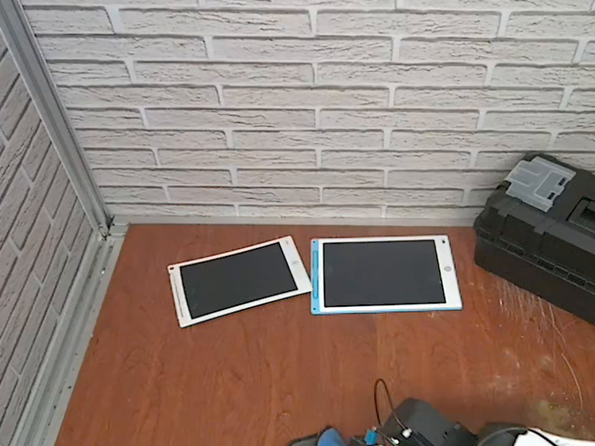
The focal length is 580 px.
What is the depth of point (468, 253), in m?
1.18
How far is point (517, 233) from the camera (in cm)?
102.2
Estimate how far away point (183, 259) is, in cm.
115.9
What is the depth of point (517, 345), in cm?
105.1
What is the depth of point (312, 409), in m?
0.96
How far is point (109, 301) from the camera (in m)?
1.11
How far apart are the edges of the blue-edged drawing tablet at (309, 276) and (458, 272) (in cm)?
29.2
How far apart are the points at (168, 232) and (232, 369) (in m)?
0.37
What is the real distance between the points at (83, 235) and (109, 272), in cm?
12.0
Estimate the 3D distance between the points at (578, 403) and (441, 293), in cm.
30.8
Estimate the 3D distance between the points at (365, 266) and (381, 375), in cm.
24.0
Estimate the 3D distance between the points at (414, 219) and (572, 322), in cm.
38.8
